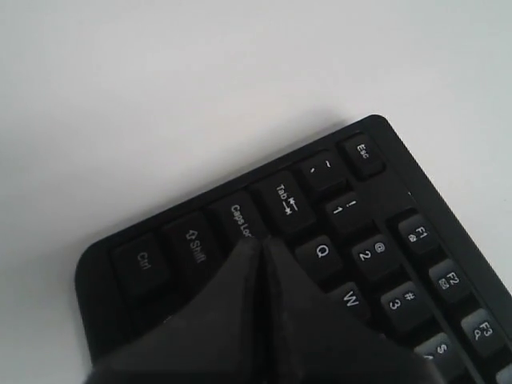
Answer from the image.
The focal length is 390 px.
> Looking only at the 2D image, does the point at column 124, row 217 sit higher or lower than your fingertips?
higher
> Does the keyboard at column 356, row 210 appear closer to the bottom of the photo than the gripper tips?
no
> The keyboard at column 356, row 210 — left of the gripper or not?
no
